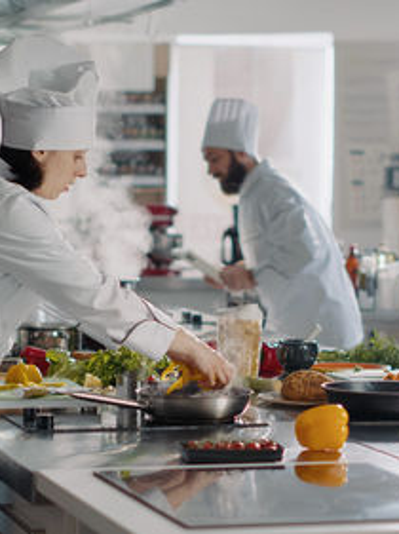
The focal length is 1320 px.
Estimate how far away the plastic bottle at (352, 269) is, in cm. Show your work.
Endpoints: (354, 245), (354, 288)
True size ≈ 21.5 cm
Apparent size = 288 - 245 = 43 px
Depth = focal length · true size / apparent size = 1320 · 21.5 / 43 = 660.0 cm
